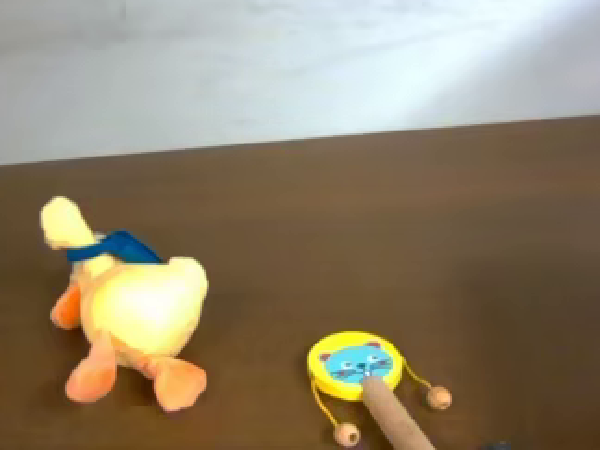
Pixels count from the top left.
depth at the surface at (200, 284) (millimeters): 346
measured depth of the surface at (30, 265) (millimeters): 450
the surface at (462, 199) distance from lens (millimeters): 508
